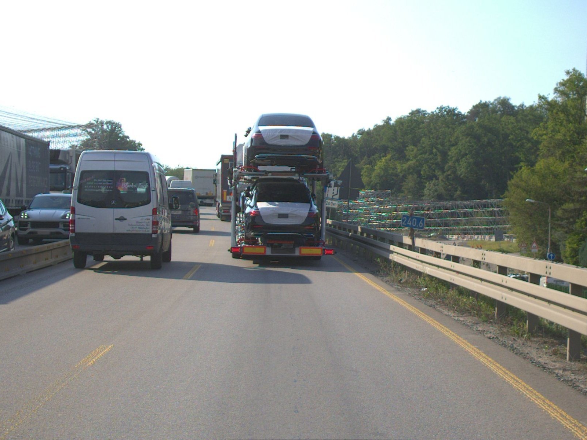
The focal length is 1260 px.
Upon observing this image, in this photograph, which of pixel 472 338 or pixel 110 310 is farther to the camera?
pixel 110 310

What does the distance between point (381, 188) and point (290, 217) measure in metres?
24.7

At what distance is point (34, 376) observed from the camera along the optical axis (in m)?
10.8

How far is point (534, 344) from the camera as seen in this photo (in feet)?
45.1

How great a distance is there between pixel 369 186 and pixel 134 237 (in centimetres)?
2070

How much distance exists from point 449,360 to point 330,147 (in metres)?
18.0

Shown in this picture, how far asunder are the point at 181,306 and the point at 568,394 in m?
8.67

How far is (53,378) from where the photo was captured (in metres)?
10.7

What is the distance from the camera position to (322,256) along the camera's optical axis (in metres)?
30.3

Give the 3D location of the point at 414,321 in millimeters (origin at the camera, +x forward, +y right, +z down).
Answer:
(16097, 1551, 1293)

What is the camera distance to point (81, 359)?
11965 millimetres

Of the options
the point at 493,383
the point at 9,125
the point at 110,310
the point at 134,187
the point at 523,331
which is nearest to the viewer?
the point at 493,383

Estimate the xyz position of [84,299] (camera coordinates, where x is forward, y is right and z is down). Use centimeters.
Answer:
(1907, -317, 120)

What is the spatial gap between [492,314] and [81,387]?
8.02m

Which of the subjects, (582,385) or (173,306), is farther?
(173,306)

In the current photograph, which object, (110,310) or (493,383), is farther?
(110,310)

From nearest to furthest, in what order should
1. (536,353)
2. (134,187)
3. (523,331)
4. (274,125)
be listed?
(536,353) < (523,331) < (134,187) < (274,125)

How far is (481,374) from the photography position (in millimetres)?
11145

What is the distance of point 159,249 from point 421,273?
18.1 ft

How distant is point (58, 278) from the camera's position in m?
24.1

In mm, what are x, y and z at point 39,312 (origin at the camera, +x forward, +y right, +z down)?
(16834, -3399, 1231)

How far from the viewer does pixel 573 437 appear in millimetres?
8153

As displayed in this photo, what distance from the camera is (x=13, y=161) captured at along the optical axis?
144 ft
